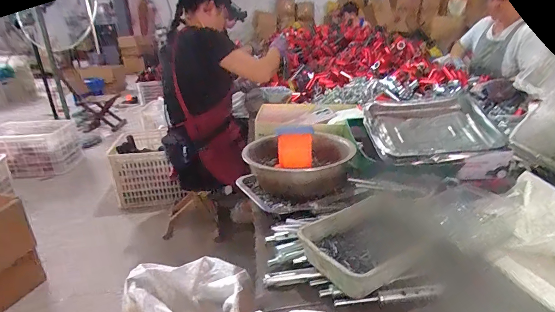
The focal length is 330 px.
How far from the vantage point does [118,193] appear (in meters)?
1.893

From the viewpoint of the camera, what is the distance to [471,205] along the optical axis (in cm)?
61.3

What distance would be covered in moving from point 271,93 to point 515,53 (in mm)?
1373

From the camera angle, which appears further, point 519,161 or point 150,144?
point 150,144

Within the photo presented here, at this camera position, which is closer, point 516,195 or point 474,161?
point 516,195

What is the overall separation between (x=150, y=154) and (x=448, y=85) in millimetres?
1468

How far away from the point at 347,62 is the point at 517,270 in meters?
1.255

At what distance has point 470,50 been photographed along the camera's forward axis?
2.160 meters

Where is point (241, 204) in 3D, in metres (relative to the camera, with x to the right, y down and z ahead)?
(-0.168, 0.230, 1.575)

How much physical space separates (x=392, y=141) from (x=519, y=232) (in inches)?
10.99

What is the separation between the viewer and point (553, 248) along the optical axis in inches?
18.27

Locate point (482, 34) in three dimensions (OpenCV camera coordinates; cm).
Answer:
(123.8, -73.7, 202.1)

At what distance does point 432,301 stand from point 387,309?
2.27 inches

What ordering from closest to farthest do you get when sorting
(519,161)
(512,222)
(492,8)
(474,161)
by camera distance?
(512,222)
(474,161)
(519,161)
(492,8)

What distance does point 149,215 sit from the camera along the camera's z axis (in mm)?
1790

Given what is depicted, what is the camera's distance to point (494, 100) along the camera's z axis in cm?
110.5

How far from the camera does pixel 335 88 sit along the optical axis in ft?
4.452

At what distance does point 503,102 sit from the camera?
3.610ft

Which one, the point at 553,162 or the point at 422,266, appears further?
the point at 553,162

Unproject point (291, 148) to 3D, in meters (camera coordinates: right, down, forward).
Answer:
(0.026, -0.014, 0.629)

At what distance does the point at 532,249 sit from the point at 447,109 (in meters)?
0.386

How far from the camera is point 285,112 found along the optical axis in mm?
1012

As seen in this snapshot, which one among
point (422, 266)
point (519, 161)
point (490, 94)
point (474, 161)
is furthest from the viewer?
point (490, 94)
